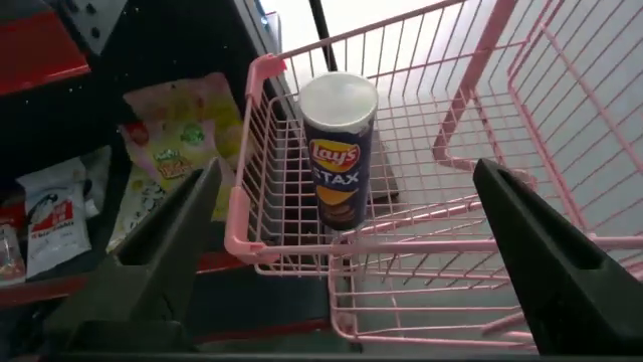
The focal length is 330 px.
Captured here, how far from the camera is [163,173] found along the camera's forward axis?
53.6 centimetres

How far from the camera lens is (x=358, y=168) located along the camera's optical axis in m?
0.32

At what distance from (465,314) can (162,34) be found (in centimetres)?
94.1

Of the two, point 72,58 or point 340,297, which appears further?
point 340,297

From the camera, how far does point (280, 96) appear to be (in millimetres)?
532

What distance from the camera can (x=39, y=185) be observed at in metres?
0.70

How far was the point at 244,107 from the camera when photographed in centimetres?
61.7

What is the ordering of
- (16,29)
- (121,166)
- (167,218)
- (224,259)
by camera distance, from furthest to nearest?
(121,166)
(224,259)
(16,29)
(167,218)

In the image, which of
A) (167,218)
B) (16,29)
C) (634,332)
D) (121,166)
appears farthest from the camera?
(121,166)

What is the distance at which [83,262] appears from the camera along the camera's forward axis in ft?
2.06

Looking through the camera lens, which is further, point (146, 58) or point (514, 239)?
point (146, 58)

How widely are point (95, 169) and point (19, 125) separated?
178 millimetres

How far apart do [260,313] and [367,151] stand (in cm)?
75.0

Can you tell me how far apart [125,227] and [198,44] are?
0.37 metres

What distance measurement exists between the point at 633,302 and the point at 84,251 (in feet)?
2.56

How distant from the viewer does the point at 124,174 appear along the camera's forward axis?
73.3 cm

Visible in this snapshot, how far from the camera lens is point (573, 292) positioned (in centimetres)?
7.1

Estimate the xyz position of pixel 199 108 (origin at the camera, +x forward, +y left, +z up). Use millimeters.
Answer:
(549, 200, 122)

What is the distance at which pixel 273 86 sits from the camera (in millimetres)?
520

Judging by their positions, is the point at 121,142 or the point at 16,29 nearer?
the point at 16,29

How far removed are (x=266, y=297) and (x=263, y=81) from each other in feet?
2.12

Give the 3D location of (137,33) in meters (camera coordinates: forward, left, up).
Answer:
(0.566, 0.315, 0.256)

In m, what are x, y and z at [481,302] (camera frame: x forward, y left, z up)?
(0.868, -0.435, -0.324)
